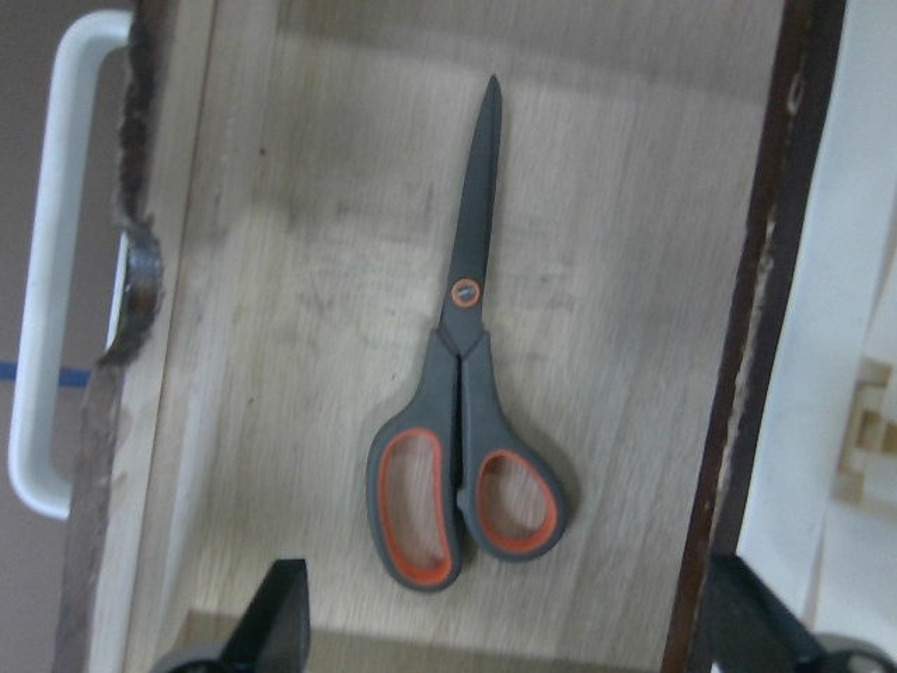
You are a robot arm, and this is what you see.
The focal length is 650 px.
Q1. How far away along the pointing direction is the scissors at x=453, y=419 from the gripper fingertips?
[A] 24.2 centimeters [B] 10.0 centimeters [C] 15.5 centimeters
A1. [B] 10.0 centimeters

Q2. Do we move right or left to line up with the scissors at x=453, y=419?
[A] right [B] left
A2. [B] left

